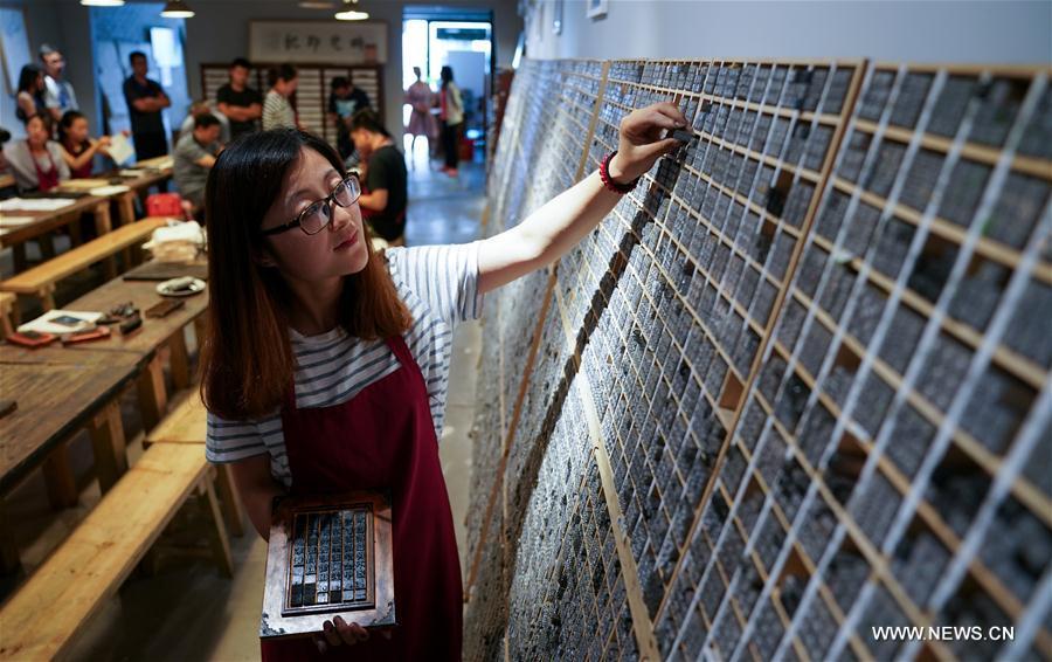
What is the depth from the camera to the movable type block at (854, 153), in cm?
64.0
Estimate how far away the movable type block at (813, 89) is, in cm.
73.2
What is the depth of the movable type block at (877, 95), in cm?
62.6
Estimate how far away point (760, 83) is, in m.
0.87
